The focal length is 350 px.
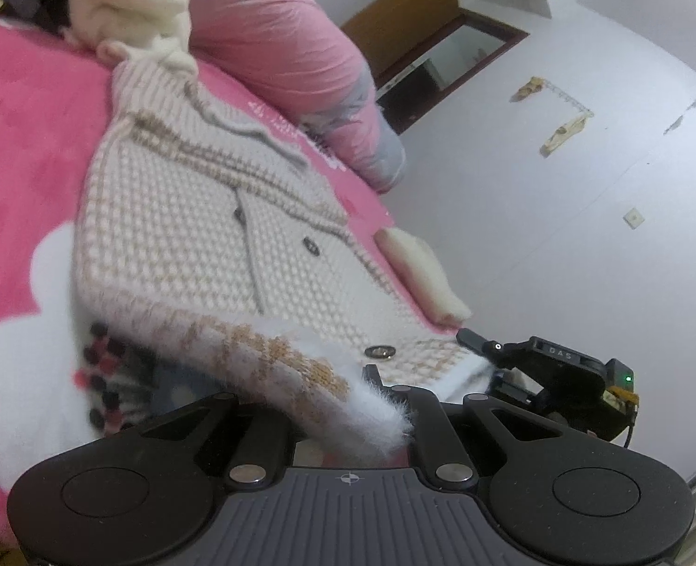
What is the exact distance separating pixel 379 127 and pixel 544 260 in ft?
3.089

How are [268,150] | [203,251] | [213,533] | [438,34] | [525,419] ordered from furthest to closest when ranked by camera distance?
[438,34], [268,150], [203,251], [525,419], [213,533]

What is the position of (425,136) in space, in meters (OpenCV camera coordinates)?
(0.483, -0.927, 2.043)

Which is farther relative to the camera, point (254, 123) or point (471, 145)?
point (471, 145)

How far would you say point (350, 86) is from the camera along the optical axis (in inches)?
33.26

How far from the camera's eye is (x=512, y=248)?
5.027 feet

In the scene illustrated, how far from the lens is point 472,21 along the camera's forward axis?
215.6cm

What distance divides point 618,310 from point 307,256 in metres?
1.441

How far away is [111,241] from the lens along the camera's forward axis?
17.7 centimetres

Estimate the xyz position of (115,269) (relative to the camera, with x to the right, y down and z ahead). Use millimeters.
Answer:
(-133, -9, 170)

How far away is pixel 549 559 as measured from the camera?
0.115 feet

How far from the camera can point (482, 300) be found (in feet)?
5.112

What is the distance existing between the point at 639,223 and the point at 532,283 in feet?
2.064

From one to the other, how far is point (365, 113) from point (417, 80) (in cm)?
204.4

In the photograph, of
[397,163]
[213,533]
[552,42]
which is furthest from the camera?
[552,42]

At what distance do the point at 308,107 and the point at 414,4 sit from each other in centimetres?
198.0

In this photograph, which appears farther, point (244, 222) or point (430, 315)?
point (430, 315)

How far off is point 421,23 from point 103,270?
9.570 feet

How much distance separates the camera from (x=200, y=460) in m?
0.065

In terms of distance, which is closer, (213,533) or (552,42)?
(213,533)

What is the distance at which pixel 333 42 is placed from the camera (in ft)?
2.334

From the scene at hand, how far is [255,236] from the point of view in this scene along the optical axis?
31.9 cm

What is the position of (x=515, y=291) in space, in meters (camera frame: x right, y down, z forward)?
(0.760, 0.034, 1.472)
